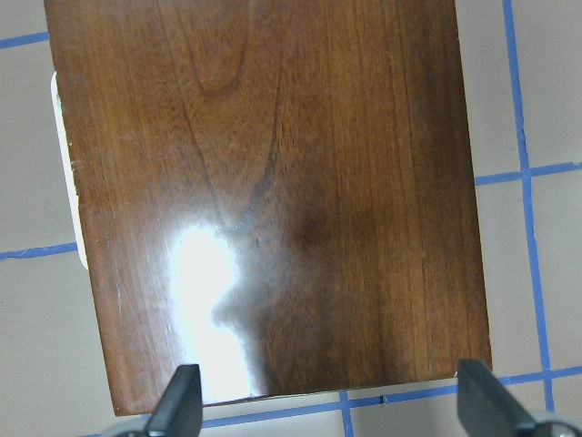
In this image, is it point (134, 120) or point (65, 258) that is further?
point (65, 258)

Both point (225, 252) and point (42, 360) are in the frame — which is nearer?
point (225, 252)

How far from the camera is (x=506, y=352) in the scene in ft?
1.637

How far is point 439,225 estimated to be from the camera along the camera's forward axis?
0.906 ft

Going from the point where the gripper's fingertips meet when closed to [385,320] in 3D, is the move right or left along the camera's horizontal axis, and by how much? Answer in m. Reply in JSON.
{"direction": "right", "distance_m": 0.049}

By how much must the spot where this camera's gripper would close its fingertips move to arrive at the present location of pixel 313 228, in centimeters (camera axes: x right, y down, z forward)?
(0.1, -5.2, 11.8)

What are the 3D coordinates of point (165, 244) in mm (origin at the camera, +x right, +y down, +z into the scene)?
(-86, 16, 281)

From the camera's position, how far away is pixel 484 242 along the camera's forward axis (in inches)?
19.25

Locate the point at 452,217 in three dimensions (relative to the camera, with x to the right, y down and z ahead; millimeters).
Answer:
(104, -2, 275)

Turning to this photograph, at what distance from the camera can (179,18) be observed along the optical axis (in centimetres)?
27.0

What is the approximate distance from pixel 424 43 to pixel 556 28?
1.019ft

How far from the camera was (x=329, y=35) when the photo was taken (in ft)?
0.881

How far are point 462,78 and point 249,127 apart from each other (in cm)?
13.9

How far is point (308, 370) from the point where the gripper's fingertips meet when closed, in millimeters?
133

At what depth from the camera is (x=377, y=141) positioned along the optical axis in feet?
0.895

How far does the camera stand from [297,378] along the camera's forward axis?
0.940ft

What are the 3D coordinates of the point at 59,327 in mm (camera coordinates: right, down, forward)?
(-282, 129, 508)

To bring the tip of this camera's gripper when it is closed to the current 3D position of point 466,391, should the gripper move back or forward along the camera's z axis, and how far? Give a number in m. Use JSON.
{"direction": "back", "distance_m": 0.022}

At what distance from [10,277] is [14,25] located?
0.294 m

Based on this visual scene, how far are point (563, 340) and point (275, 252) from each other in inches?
16.28

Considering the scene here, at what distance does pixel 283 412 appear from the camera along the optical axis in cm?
50.8

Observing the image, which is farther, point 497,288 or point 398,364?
point 497,288

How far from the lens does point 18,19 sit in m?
0.480

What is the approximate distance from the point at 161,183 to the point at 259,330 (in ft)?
0.386

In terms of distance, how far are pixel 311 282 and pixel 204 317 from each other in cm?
7.6
